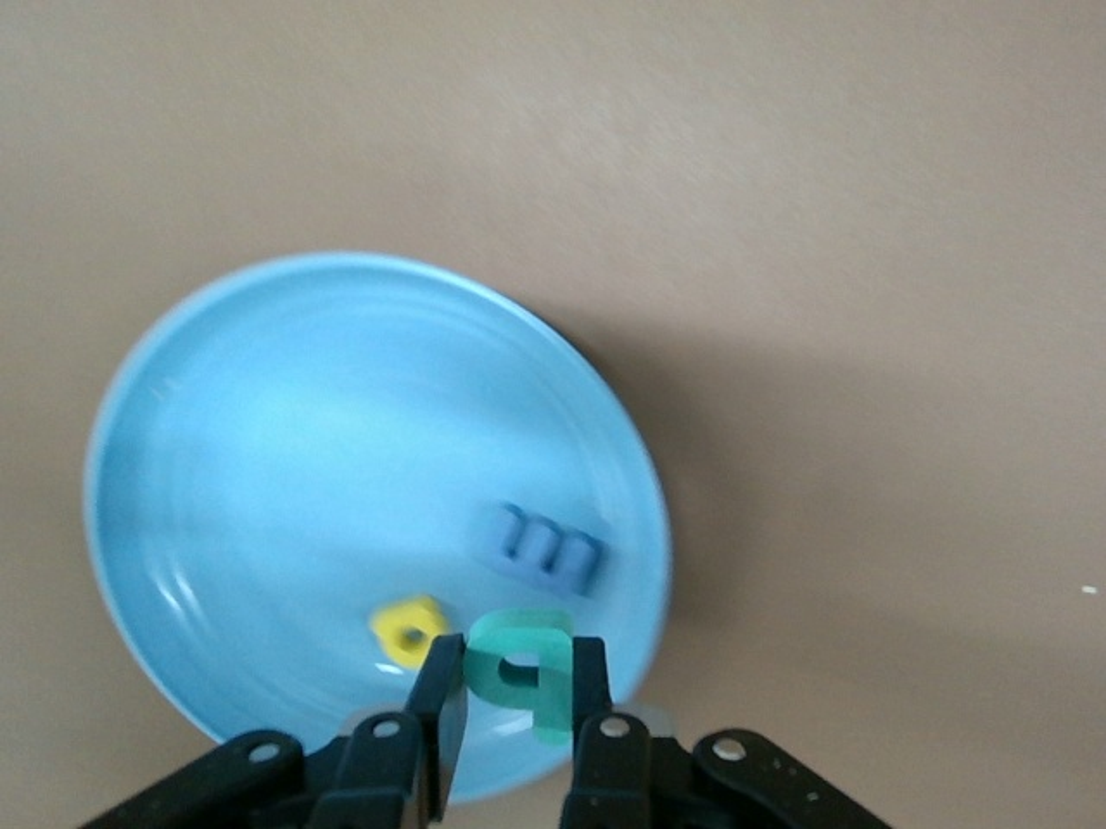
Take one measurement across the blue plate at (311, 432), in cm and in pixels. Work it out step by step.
Actual span ≈ 19.3 cm
Edges: (87, 535), (647, 450)
Span in the image = √((647 − 87)² + (535 − 450)²) = 566 px
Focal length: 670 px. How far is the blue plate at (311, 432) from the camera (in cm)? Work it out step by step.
Distance from the camera = focal length × actual span / span in the image = 670 × 19.3 / 566 = 22.8 cm
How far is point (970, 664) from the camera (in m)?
0.24
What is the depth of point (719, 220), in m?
0.21
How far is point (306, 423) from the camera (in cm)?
23.6
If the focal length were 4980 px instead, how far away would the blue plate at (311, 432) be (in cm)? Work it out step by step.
Distance from the camera = focal length × actual span / span in the image = 4980 × 19.3 / 566 = 169.8 cm
